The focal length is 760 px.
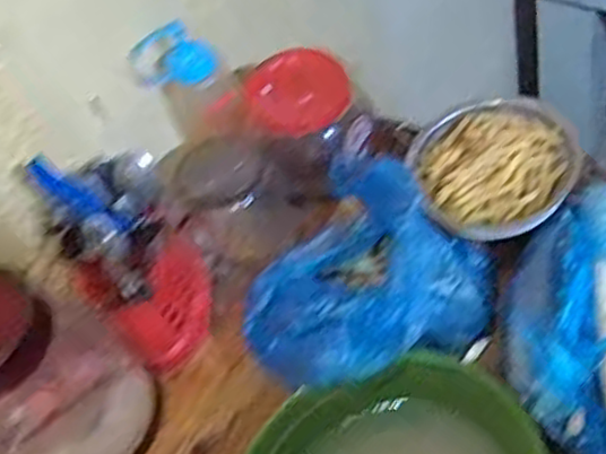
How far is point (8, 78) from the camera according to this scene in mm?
695

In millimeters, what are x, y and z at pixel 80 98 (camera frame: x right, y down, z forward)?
(-190, -118, 753)

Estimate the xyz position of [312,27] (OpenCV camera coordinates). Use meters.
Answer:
(0.016, -0.254, 0.982)

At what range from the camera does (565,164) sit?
71.4 centimetres

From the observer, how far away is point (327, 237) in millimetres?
777

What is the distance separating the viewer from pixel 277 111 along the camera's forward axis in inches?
31.97

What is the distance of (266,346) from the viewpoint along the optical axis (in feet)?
2.30

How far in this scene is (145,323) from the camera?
0.77 metres

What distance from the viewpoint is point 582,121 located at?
6.191 feet

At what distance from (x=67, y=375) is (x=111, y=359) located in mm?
43

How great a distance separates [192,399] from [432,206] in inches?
11.14

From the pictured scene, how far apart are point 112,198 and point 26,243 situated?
77 millimetres

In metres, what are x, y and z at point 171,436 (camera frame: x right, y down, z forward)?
(-0.109, 0.187, 0.751)

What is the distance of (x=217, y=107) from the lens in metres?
0.81

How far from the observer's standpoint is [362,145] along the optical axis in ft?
2.67

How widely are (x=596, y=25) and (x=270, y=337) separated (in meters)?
1.23
